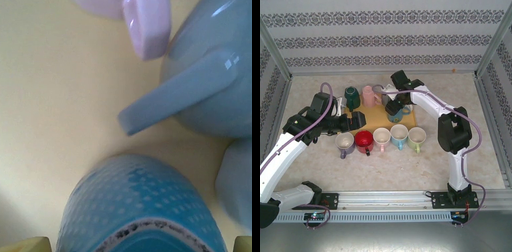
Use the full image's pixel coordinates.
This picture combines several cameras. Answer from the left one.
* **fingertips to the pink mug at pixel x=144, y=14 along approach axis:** 6 cm.
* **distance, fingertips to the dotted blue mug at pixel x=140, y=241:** 2 cm.
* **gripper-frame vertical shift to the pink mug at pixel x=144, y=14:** Up: 8 cm.
